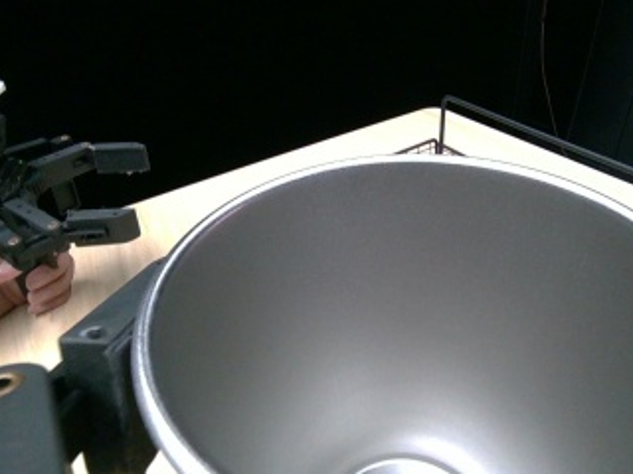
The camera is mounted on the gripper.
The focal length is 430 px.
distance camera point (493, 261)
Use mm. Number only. 95
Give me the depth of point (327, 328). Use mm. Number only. 105
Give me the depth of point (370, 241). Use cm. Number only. 10.2
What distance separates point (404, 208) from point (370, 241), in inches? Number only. 0.4
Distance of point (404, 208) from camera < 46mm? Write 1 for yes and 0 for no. 0
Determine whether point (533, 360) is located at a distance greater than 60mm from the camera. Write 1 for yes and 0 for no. 1
